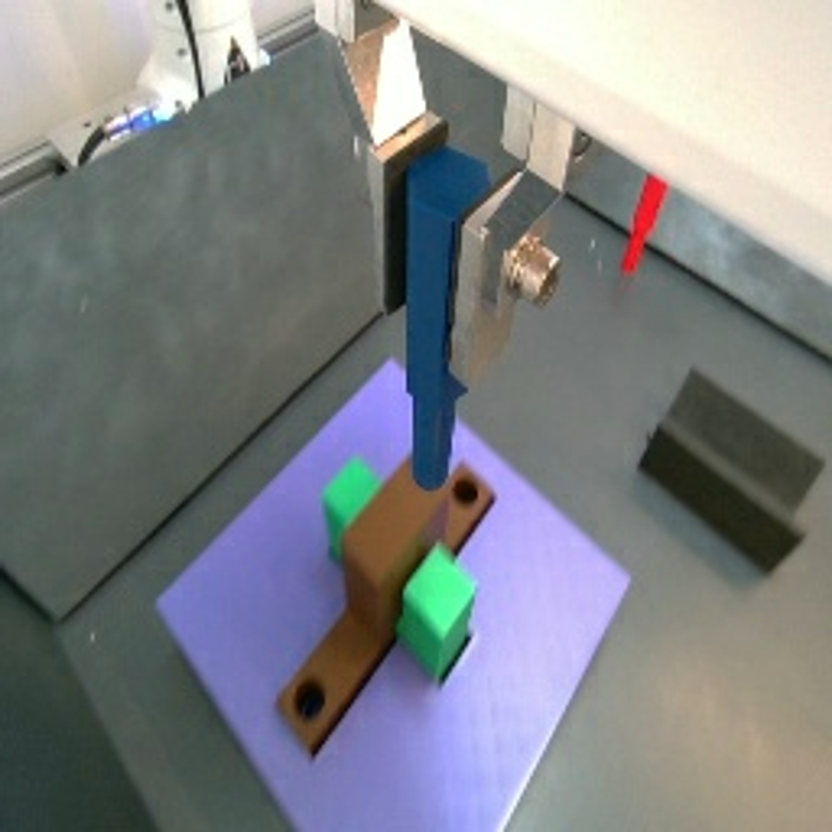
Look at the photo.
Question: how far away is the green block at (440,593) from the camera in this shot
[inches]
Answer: 11.2

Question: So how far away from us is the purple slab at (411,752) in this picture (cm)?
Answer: 29.7

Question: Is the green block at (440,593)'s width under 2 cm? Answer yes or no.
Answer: no

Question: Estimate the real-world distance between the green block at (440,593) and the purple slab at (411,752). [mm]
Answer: 76

